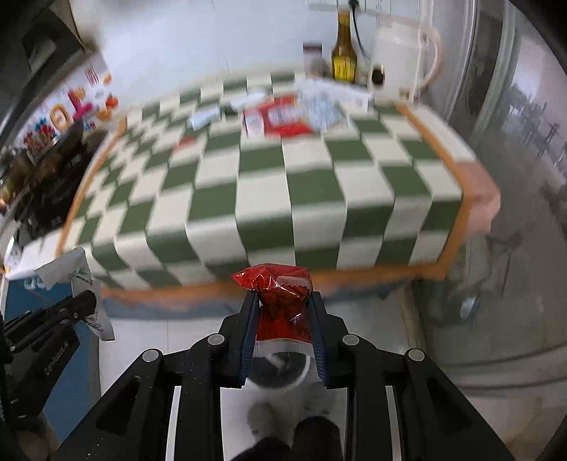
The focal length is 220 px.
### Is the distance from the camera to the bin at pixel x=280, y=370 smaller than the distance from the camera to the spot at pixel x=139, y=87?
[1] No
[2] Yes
[1] No

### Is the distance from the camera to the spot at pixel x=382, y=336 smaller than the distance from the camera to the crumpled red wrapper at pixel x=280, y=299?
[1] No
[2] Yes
[1] No

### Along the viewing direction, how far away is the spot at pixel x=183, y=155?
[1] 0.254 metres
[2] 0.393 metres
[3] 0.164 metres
[2] 0.393 metres

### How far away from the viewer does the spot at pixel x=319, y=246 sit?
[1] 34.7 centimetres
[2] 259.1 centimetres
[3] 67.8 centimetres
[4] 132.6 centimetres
[1] 34.7 centimetres

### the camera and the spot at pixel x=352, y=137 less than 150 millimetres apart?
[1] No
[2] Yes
[1] No

